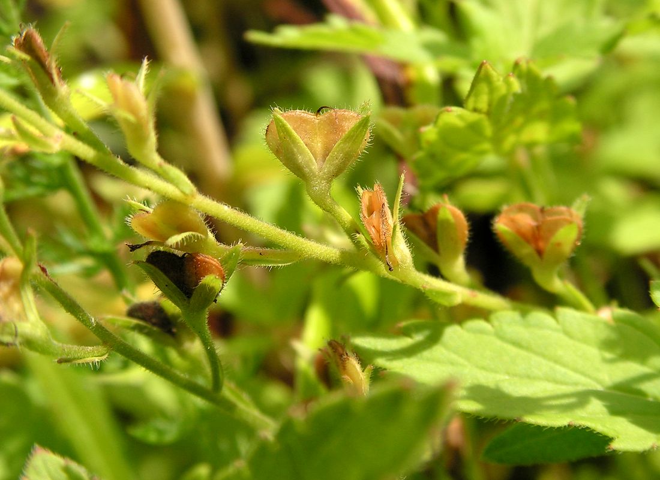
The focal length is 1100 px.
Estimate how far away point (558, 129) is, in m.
0.062
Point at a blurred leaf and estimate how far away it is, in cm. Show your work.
Location: (362, 41)
Endpoints: (248, 33), (465, 51)
Span in the image = √((465 - 248)² + (51 - 33)²) = 218 px
Actual span ≈ 1.3 cm
Depth = focal length · actual span / span in the image = 1100 · 1.3 / 218 = 6.6 cm
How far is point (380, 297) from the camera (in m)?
0.073
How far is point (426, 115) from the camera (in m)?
0.060
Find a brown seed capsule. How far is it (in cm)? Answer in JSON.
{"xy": [378, 223], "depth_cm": 4.9}
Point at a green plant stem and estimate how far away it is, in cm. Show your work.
Location: (156, 365)
Endpoints: (33, 280), (271, 431)
Span in the image = √((271 - 33)² + (431 - 280)²) = 282 px
Actual span ≈ 1.3 cm
Depth = focal length · actual span / span in the image = 1100 · 1.3 / 282 = 5.1 cm
